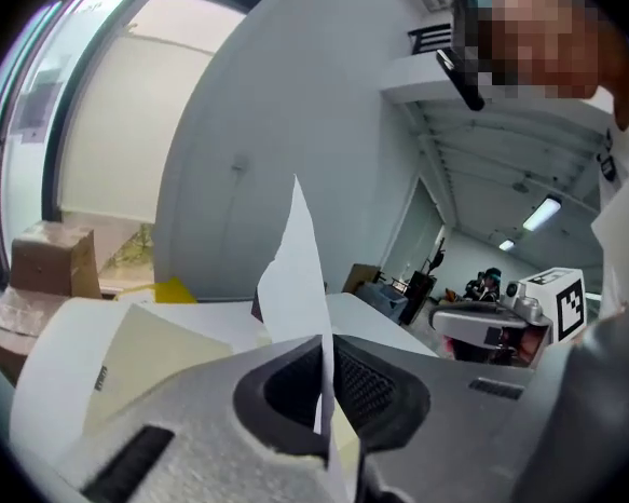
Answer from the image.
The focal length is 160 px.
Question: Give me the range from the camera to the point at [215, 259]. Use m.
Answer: 0.911

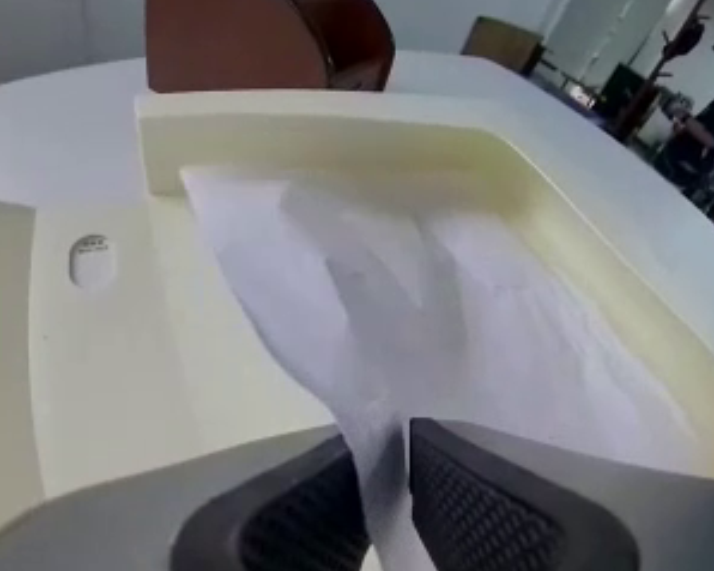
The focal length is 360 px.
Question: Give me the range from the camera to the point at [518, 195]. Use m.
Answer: 0.191

